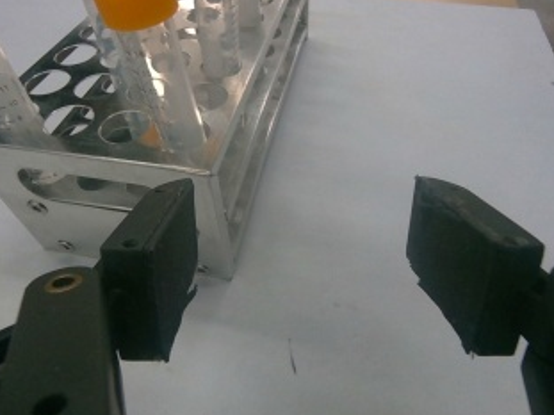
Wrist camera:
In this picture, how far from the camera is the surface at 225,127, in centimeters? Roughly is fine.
About 15 cm from the camera.
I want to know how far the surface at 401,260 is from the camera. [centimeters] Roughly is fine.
Maybe 19 cm.
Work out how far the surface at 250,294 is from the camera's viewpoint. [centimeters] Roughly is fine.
Maybe 18 cm.
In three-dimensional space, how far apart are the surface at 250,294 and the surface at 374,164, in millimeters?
The distance is about 113 mm.
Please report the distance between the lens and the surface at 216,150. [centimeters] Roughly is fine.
The camera is 14 cm from the surface at 216,150.
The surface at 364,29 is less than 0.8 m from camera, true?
Yes.
